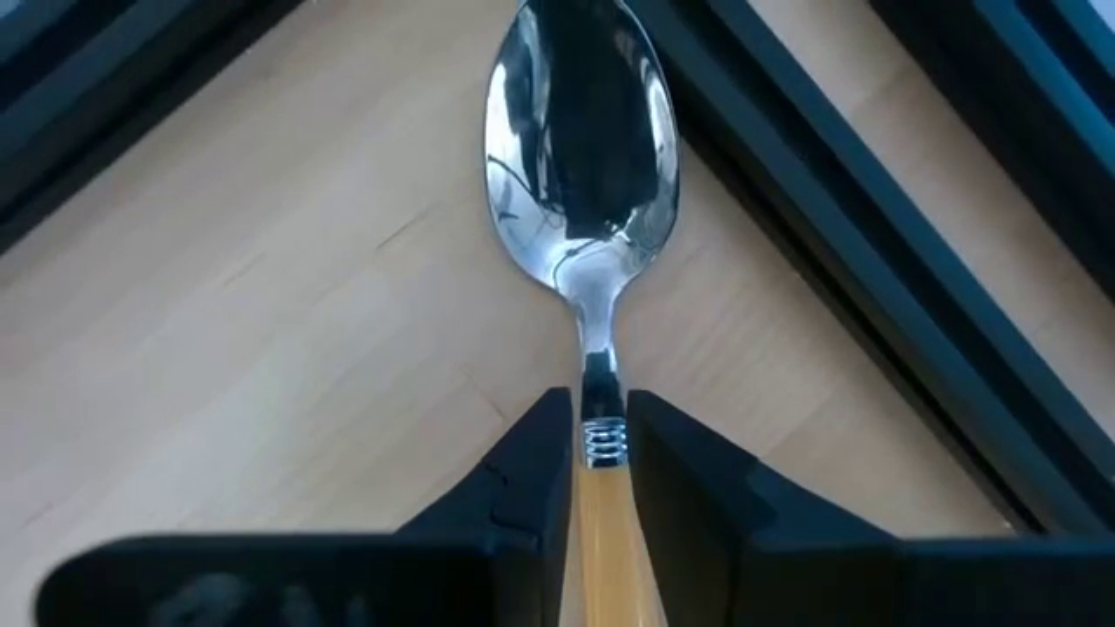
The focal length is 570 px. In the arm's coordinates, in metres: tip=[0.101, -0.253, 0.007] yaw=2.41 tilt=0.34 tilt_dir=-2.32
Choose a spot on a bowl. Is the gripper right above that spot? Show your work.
Bowl: pixel (584, 157)
Going straight down, the gripper lands at: (605, 398)
Error right in the picture ≈ -0.006 m
Error up in the picture ≈ 0.051 m
Picture right, in the arm's axes = (cos(yaw), sin(yaw)) = (cos(2.41), sin(2.41)) = (-0.744, 0.668)
Picture up, in the arm's axes = (-sin(yaw), cos(yaw)) = (-0.668, -0.744)
Move = error right × picture right + error up × picture up = -0.006 × (-0.744, 0.668) + 0.051 × (-0.668, -0.744) = (-0.030, -0.042) m
New position = tip + move = (0.101, -0.253) + (-0.030, -0.042) = (0.071, -0.295) m
Length of the move = √((-0.030)² + (-0.042)²) = 0.052 m
Lined up (within 0.02 m)? 0.052 ≥ 0.02, so no
